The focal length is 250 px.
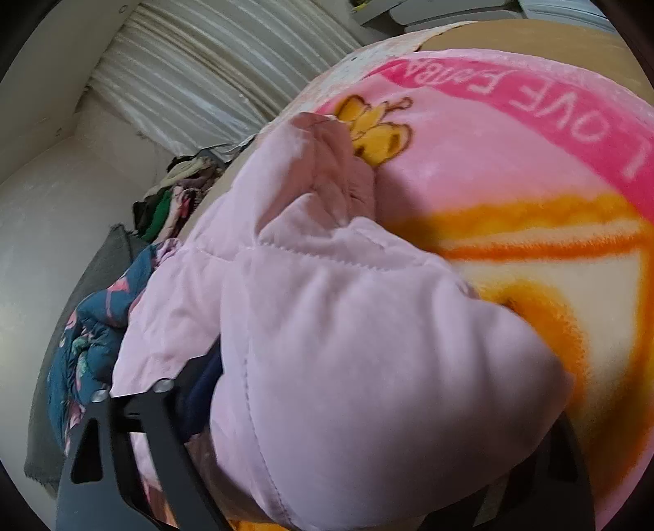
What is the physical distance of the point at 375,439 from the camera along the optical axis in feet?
0.15

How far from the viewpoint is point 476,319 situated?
5.8 cm

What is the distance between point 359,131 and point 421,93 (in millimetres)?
93

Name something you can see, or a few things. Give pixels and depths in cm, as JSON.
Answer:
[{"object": "pink blanket", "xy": [491, 172], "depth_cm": 12.1}]

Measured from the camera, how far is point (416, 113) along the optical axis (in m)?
0.21

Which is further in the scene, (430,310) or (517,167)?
(517,167)

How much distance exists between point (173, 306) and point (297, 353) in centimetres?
10.9

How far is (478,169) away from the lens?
0.13m

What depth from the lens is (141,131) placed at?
182.9 cm

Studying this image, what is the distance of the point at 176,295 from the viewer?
0.13 meters

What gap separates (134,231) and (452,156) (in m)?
2.46

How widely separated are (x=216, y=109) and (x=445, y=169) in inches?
102.98

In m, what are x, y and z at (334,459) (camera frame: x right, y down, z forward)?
(0.002, 0.043, 0.044)

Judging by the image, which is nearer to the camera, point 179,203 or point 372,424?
point 372,424

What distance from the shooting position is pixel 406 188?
171 mm

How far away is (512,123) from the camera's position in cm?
12.0

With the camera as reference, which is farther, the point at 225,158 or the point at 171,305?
the point at 225,158

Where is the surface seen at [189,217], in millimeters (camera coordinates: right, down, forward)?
(-1037, -363, 1686)
